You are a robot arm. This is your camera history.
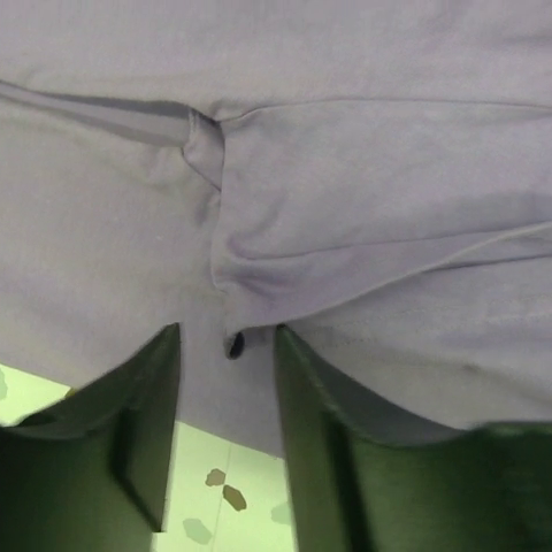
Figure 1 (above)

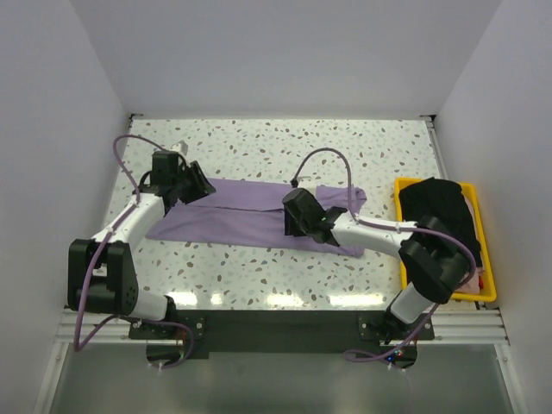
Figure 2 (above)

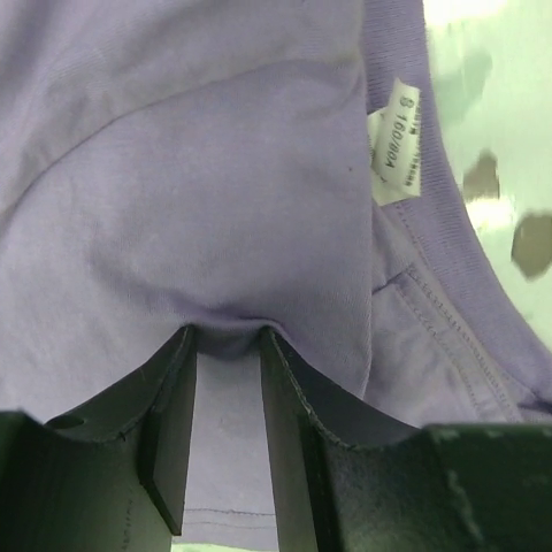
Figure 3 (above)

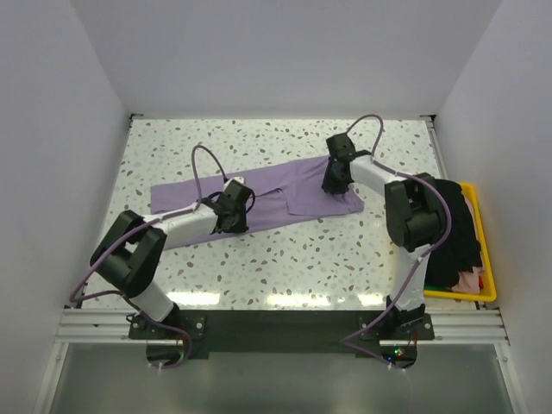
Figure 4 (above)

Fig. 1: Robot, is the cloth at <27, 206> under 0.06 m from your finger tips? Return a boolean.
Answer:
false
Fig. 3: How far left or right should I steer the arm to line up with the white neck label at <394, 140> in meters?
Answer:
0.046 right
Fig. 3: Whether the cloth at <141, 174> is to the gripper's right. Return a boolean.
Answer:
false
